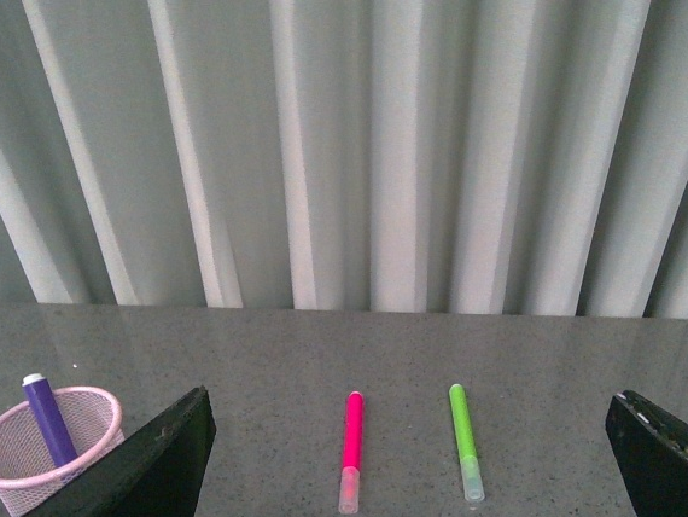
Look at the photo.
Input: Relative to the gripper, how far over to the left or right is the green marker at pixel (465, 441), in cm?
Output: About 8 cm to the right, I think.
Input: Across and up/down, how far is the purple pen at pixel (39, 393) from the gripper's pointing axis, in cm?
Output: Shift 24 cm to the left and 16 cm down.
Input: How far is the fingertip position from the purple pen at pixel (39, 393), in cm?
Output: Estimated at 33 cm.
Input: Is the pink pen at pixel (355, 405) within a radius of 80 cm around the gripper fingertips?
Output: yes
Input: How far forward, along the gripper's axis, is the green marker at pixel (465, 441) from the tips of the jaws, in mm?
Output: Approx. 230 mm.
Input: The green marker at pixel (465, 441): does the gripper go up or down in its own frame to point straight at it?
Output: Shift down.
